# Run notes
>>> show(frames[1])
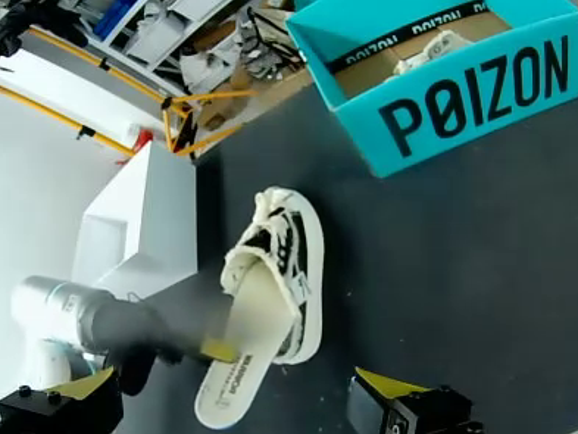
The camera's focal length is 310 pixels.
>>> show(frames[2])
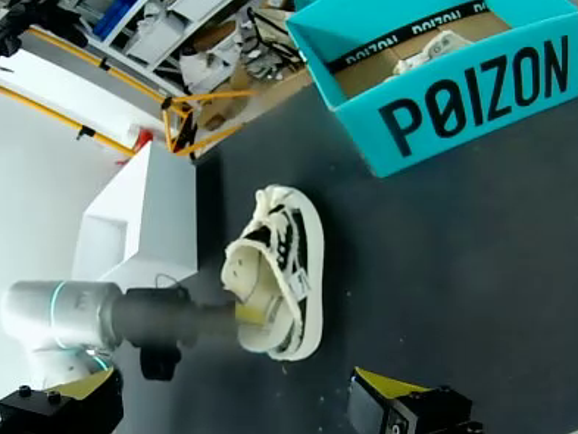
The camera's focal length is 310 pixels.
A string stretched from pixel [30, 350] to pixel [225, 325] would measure thirty centimetres.
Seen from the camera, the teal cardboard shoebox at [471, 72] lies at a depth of twenty-eight centimetres.
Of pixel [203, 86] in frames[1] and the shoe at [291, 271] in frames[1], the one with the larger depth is pixel [203, 86] in frames[1].
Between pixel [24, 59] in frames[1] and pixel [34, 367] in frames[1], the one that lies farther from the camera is pixel [24, 59] in frames[1].
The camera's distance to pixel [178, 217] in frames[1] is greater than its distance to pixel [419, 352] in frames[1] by twenty-nine centimetres.
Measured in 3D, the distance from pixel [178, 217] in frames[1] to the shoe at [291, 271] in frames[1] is thirty-three centimetres.
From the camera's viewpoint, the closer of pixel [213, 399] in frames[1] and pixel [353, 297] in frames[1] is pixel [213, 399] in frames[1].
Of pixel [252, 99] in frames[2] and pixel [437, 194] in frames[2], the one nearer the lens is pixel [437, 194] in frames[2].
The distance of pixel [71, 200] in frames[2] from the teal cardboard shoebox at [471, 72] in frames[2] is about two hundred five centimetres.
